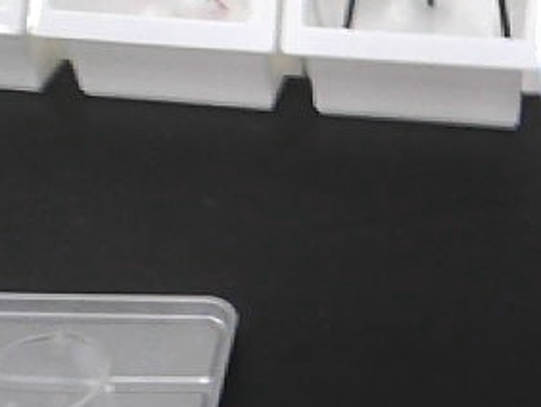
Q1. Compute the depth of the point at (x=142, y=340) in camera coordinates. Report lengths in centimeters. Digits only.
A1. 43.9

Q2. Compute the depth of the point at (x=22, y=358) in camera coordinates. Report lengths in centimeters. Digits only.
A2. 37.2

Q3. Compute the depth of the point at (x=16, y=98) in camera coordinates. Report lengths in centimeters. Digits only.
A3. 64.7

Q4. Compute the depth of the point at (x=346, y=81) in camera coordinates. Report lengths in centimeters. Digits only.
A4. 58.2

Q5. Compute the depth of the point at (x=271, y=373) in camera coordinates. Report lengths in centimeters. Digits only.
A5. 42.5

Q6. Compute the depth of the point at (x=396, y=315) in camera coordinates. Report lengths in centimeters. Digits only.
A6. 44.9

